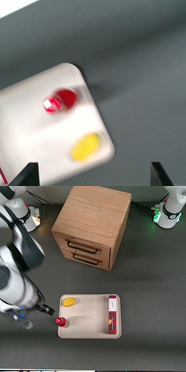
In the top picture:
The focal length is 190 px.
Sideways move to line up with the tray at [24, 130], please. Looks like 7.8 in left.
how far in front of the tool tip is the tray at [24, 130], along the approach Something like 12.8 in.
